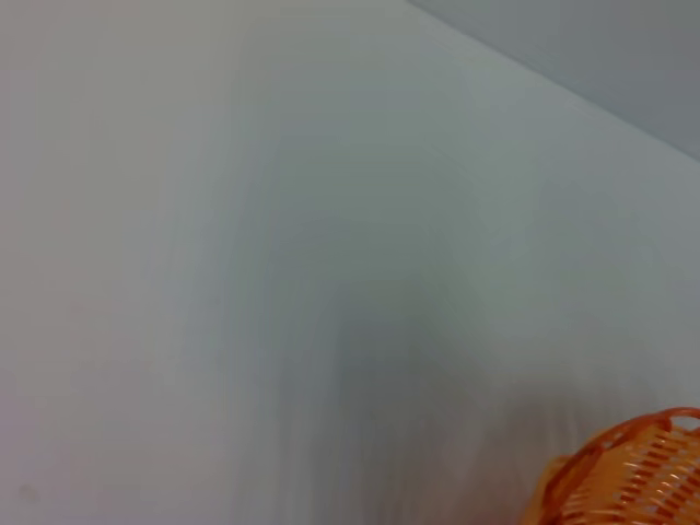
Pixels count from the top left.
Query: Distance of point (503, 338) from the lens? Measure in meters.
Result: Roughly 0.264 meters
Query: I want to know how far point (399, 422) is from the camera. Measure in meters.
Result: Roughly 0.219 meters
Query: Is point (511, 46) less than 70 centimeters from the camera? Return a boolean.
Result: True
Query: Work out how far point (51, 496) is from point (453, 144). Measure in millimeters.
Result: Roughly 209 millimeters
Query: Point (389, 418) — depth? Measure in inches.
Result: Roughly 8.5 inches
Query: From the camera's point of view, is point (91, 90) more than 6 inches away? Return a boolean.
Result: True
